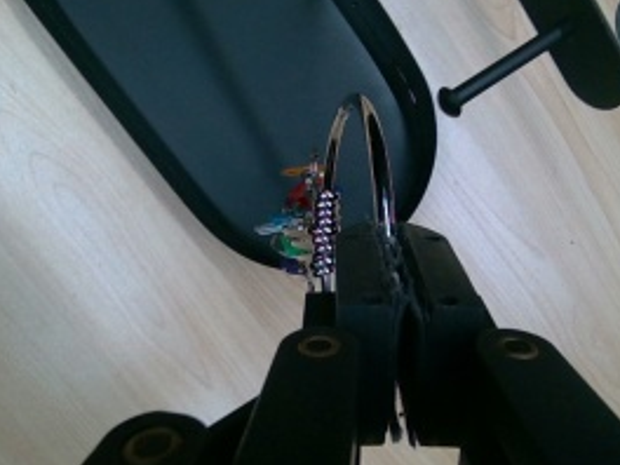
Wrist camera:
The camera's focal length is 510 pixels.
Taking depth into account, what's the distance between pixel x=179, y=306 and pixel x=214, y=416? Approximately 7.6 centimetres.
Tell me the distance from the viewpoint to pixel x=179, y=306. Around 32.0 centimetres.
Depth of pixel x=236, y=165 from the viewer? 31.5 centimetres, roughly.
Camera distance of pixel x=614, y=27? Around 34.0 centimetres.
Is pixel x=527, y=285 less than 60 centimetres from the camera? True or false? true
